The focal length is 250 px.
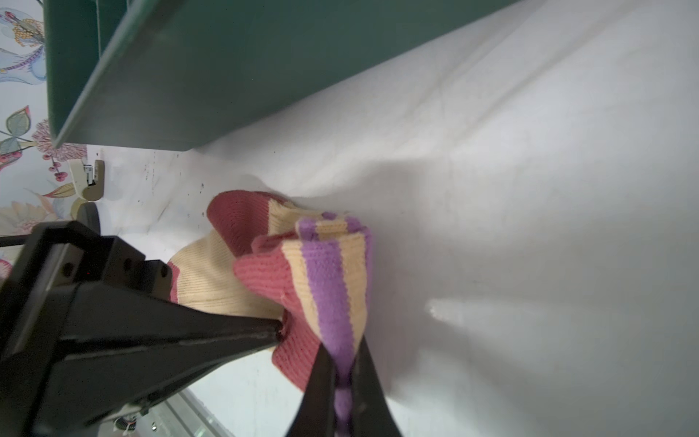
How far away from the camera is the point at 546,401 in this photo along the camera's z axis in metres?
0.083

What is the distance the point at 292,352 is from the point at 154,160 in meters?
0.282

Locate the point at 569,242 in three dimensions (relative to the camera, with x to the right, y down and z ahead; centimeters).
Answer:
(7.2, 1.0, 7.7)

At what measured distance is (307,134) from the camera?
0.456 feet

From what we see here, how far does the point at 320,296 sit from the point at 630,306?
8.9cm

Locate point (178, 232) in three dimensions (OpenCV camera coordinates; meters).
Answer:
(-0.166, 0.024, 0.249)

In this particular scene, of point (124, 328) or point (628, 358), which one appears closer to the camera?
point (628, 358)

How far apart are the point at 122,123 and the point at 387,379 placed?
0.192 metres

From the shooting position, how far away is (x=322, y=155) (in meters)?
0.133

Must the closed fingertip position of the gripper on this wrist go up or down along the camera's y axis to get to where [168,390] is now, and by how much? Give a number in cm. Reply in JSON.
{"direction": "down", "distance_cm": 3.6}

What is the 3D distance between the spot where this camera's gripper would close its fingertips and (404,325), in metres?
0.035

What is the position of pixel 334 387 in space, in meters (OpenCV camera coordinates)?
(-0.002, 0.047, 0.068)

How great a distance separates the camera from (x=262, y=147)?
16.3 cm

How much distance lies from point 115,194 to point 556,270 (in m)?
0.535

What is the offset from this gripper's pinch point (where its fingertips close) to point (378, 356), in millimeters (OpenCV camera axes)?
(19, 19, 27)

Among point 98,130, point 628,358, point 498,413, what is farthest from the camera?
point 98,130

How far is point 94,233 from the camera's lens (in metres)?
0.121

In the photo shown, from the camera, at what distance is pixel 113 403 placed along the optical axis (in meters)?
0.086

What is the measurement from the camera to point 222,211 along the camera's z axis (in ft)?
0.520

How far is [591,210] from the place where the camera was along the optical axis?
73 mm

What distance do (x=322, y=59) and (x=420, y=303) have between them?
0.343ft

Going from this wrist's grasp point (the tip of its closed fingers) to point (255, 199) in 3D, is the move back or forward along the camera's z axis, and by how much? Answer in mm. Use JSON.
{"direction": "forward", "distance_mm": 58}

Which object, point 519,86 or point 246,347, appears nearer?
point 519,86

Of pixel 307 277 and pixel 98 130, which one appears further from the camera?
pixel 98 130

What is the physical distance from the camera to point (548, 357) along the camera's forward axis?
0.269ft

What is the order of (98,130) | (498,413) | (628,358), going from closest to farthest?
(628,358), (498,413), (98,130)

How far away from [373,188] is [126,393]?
120 mm
